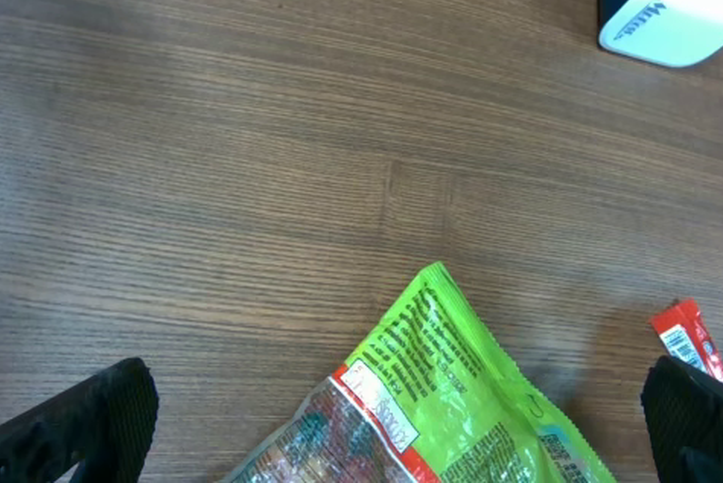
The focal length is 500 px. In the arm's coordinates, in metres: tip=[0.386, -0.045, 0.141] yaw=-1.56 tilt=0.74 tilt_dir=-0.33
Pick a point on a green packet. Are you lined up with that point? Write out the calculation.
Green packet: at (426, 413)
Going straight down, the gripper lands at: (305, 350)
Error right in the image ≈ 0.054 m
Error up in the image ≈ -0.028 m
Image right, in the arm's axes = (cos(yaw), sin(yaw)) = (cos(-1.56), sin(-1.56)) = (0.011, -1.000)
Image up, in the arm's axes = (-sin(yaw), cos(yaw)) = (1.000, 0.011)
Move = error right × image right + error up × image up = 0.054 × (0.011, -1.000) + (-0.028) × (1.000, 0.011) = (-0.027, -0.054) m
Target = tip + move = (0.386, -0.045) + (-0.027, -0.054) = (0.359, -0.099) m
Distance to move = √((-0.027)² + (-0.054)²) = 0.060 m
Lined up (within 0.02 m)? 0.060 ≥ 0.02, so no
